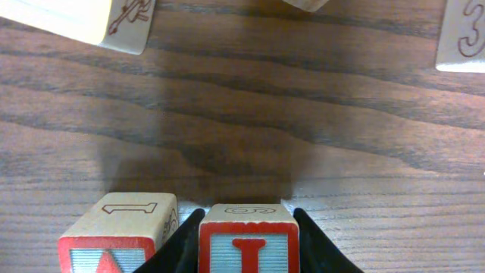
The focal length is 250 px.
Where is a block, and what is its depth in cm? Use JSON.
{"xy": [248, 232], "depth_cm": 7.4}
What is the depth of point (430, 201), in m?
0.110
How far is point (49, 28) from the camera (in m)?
0.060
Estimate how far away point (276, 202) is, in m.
0.106
